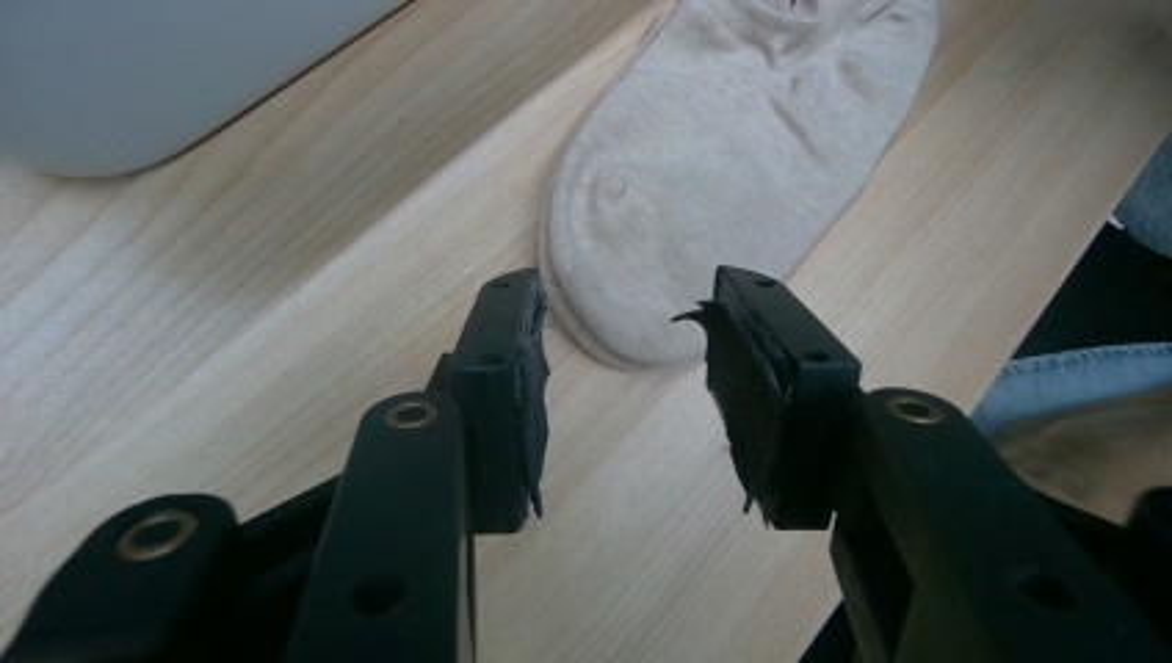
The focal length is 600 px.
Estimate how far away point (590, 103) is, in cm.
18.8
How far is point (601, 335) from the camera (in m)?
0.176
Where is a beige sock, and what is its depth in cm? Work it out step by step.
Position in the image: (725, 147)
Opposite edges: (628, 72), (828, 229)
Size in pixels = √((828 − 628)² + (229 − 72)²) = 254 px
Real size ≈ 8.4 cm
Distance = focal length × real size / size in pixels = 600 × 8.4 / 254 = 19.8 cm
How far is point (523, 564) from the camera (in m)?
0.160
